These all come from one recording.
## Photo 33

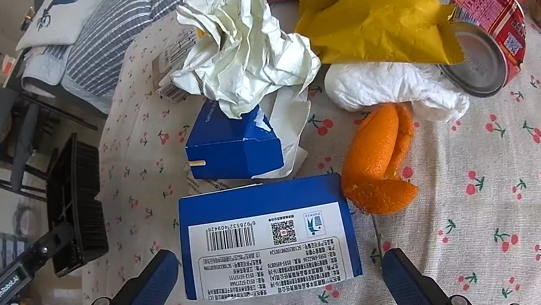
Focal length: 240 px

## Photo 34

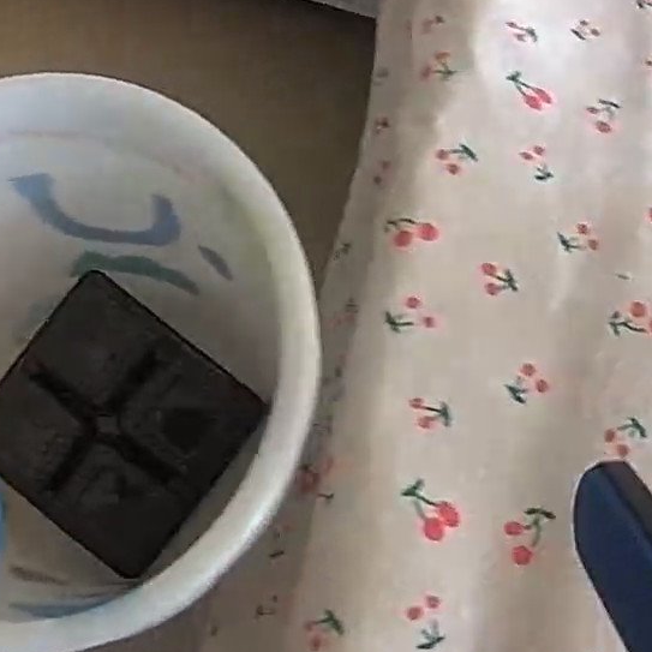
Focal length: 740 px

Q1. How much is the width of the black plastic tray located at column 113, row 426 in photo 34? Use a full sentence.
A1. To grasp the black plastic tray located at column 113, row 426 in photo 34, the gripper must open about 10.2 cm.

